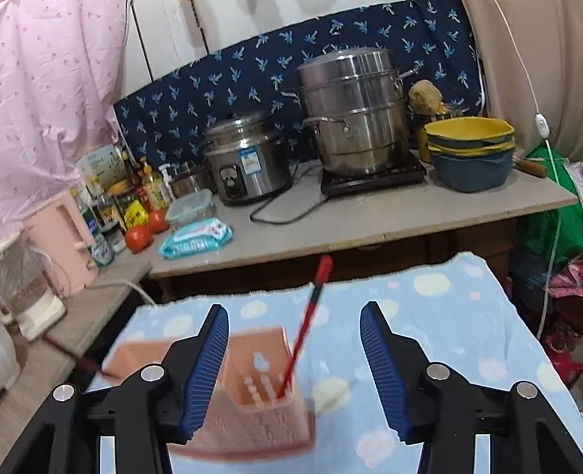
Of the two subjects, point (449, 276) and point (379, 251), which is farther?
point (379, 251)

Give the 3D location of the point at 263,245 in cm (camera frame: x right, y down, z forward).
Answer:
(-6.3, 1.9, 70.7)

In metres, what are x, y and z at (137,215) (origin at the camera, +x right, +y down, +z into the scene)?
(-0.541, -0.073, 1.017)

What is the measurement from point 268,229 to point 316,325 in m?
0.353

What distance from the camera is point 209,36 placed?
1.061m

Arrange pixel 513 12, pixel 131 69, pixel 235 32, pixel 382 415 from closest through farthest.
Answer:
pixel 382 415
pixel 513 12
pixel 235 32
pixel 131 69

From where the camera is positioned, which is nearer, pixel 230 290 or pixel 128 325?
pixel 128 325

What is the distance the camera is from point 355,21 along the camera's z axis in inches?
34.91

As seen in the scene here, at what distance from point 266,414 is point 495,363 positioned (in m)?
0.278

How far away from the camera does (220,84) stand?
1.056 meters

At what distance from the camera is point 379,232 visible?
24.66 inches

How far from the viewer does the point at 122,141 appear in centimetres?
122.3

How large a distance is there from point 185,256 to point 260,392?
1.703 feet

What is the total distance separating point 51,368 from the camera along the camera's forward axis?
42.5 centimetres

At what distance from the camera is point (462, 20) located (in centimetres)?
77.7

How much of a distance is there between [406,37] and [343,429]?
1135 millimetres

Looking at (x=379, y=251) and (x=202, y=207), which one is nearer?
(x=379, y=251)

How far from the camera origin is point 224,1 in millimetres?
983

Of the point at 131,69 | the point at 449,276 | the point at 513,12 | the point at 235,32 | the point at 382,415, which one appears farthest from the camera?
the point at 131,69

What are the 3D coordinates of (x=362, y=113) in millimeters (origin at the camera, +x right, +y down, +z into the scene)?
(170, -297, 711)

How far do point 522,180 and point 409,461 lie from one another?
729 millimetres

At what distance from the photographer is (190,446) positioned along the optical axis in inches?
11.24

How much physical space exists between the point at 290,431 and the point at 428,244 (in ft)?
2.008
